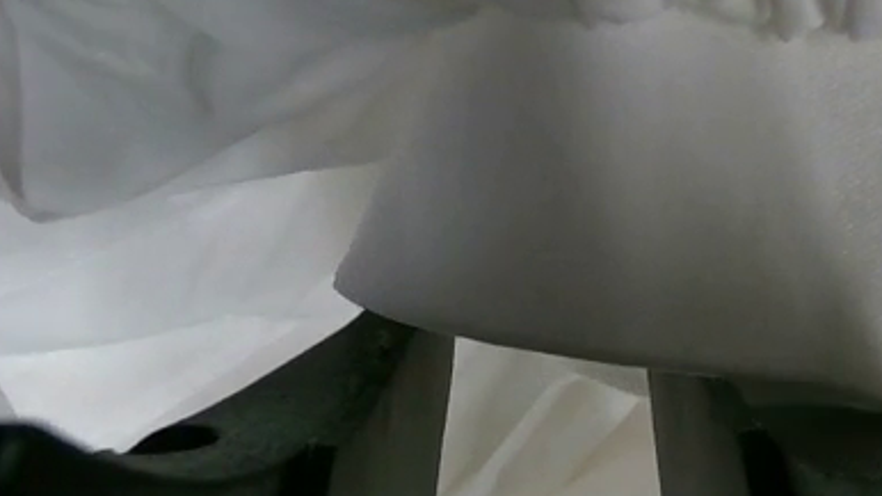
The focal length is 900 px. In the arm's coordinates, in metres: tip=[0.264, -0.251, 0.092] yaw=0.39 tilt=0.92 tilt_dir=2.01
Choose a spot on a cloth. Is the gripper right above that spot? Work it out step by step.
Cloth: pixel (483, 35)
Going straight down, the gripper lands at: (547, 275)
Error right in the picture ≈ -0.006 m
Error up in the picture ≈ 0.034 m
Picture right, in the arm's axes = (cos(yaw), sin(yaw)) = (cos(0.39), sin(0.39)) = (0.925, 0.380)
Picture up, in the arm's axes = (-sin(yaw), cos(yaw)) = (-0.380, 0.925)
Move = error right × picture right + error up × picture up = -0.006 × (0.925, 0.380) + 0.034 × (-0.380, 0.925) = (-0.018, 0.029) m
Target = tip + move = (0.264, -0.251) + (-0.018, 0.029) = (0.246, -0.222) m
Length of the move = √((-0.018)² + 0.029²) = 0.034 m
Lined up (within 0.02 m)? 0.034 ≥ 0.02, so no
